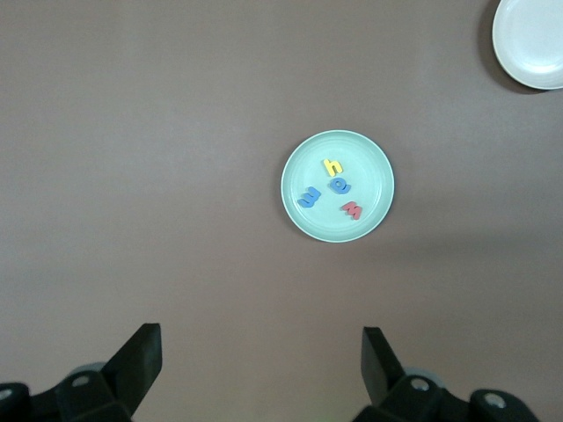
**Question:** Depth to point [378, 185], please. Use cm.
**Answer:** roughly 61.6 cm

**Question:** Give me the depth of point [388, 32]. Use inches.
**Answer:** roughly 23.3 in

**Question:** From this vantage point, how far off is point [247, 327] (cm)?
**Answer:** roughly 67.3 cm

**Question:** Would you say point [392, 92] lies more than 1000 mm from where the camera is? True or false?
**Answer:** false

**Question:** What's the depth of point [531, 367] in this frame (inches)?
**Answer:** roughly 26.0 in

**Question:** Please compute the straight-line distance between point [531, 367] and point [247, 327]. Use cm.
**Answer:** roughly 56.0 cm

